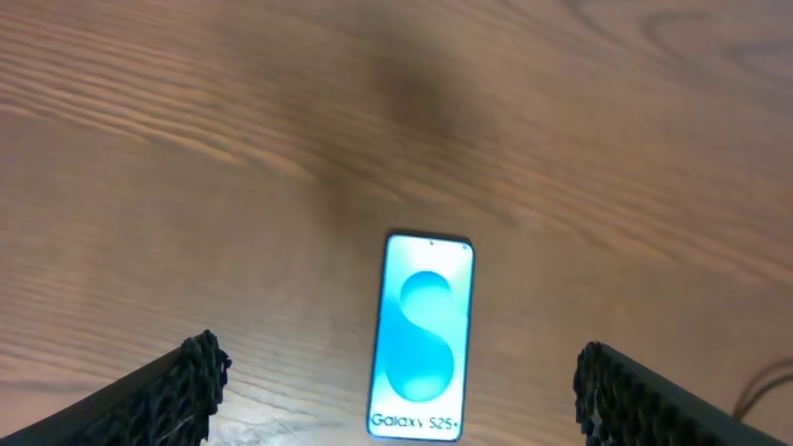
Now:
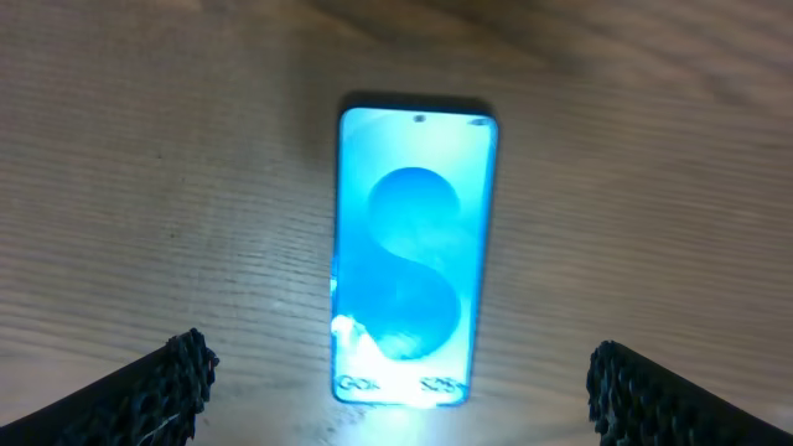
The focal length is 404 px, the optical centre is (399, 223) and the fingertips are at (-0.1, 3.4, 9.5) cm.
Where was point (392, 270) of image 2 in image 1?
[414, 336]
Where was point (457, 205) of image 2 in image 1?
[452, 295]
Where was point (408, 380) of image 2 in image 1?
[421, 419]
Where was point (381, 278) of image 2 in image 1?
[407, 341]
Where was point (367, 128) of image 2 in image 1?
[402, 247]
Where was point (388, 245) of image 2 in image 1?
[412, 319]
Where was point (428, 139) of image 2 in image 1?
[436, 255]
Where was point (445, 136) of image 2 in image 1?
[445, 254]
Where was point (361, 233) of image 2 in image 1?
[396, 310]
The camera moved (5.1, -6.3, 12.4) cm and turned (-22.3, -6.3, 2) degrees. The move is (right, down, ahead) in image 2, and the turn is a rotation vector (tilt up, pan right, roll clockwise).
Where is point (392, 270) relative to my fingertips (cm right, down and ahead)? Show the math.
Same point in image 1: (414, 336)
Lens distortion: small
With the camera's turn undone = (414, 336) rotated by (22.3, 6.3, -2) degrees = (459, 175)
Parallax in y = 175 - 270 = -95 px
Pixels from centre = 175 - 223 = -48 px
Depth = (focal length * move down - pixels from centre * move ahead) / parallax = (404 * (-6.3) - (-48) * 12.4) / (-95) = (-2545.2 - (-595.2)) / (-95) = -1950 / (-95) = 20.5 cm
Right of the camera = (x - centre x) * depth / focal length = (392 - 399) * 20.5 / 404 = -0.4 cm
Down from the camera = (y - centre y) * depth / focal length = (270 - 223) * 20.5 / 404 = 2.4 cm
From the fingertips = (right, down, depth) - fingertips = (-0.4, 2.4, 20.5) - (-0.1, 3.4, 9.5) = (-0.3, -1.0, 11.0) cm
Between the fingers? no
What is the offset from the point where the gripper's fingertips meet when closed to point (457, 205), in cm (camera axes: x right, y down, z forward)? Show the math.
Same point in image 1: (452, 295)
Lens distortion: small
With the camera's turn undone = (452, 295) rotated by (22.3, 6.3, -2) degrees = (499, 133)
Parallax in y = 133 - 205 = -72 px
Pixels from centre = 133 - 223 = -90 px
Depth = (focal length * move down - pixels from centre * move ahead) / parallax = (404 * (-6.3) - (-90) * 12.4) / (-72) = (-2545.2 - (-1116)) / (-72) = -1429.2 / (-72) = 19.9 cm
Right of the camera = (x - centre x) * depth / focal length = (457 - 399) * 19.9 / 404 = 2.9 cm
Down from the camera = (y - centre y) * depth / focal length = (205 - 223) * 19.9 / 404 = -0.9 cm
From the fingertips = (right, down, depth) - fingertips = (2.9, -0.9, 19.9) - (-0.1, 3.4, 9.5) = (3.0, -4.3, 10.4) cm
Between the fingers? no
